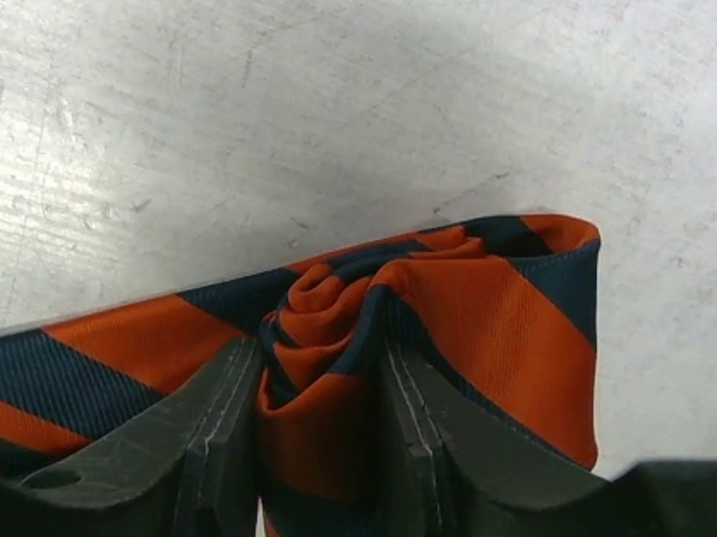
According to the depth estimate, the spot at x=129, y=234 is 152 mm from the camera.
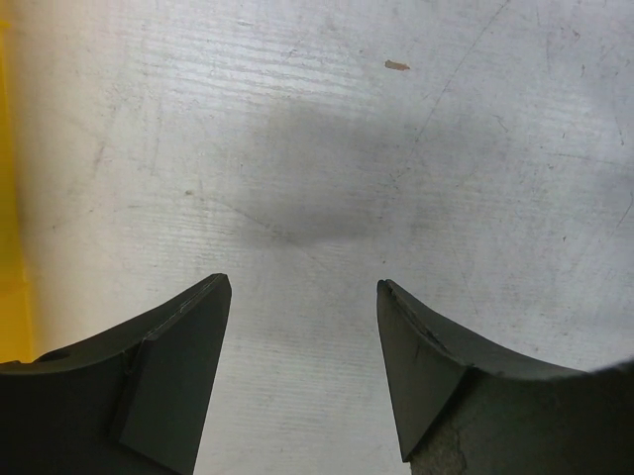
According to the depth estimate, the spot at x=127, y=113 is 192 mm from the camera.
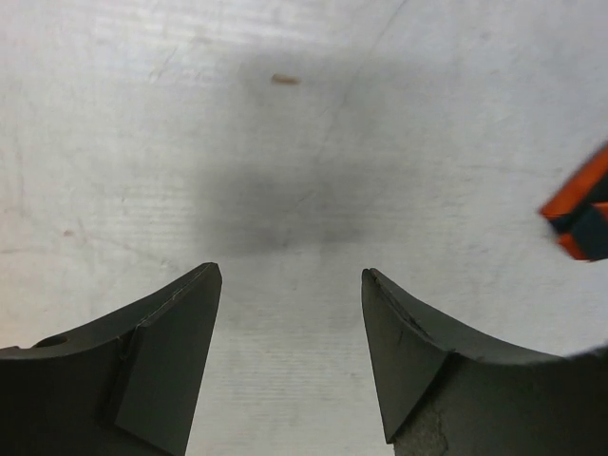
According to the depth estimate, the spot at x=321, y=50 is 158 mm from the camera.
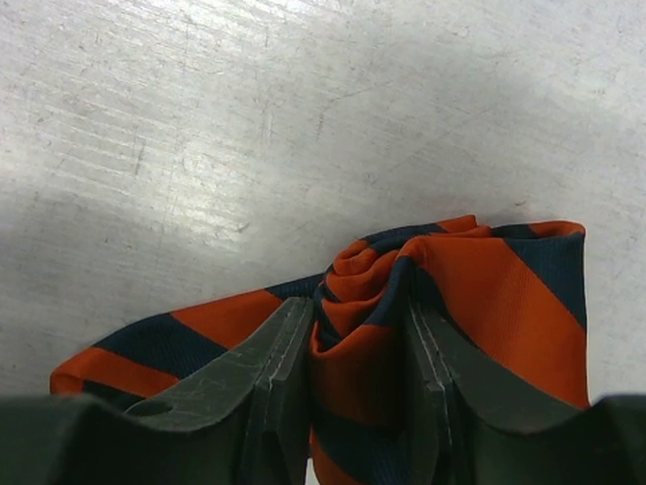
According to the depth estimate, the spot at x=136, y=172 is 158 mm from the camera.
